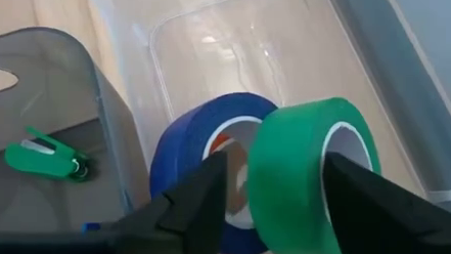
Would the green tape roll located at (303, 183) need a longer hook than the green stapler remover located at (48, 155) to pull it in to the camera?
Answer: No
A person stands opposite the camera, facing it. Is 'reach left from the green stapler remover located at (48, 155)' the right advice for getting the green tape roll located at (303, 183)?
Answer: Yes
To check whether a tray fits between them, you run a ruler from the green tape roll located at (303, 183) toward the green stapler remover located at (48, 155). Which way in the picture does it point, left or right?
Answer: Left
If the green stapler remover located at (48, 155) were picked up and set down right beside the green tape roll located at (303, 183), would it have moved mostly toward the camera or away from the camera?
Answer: Toward the camera
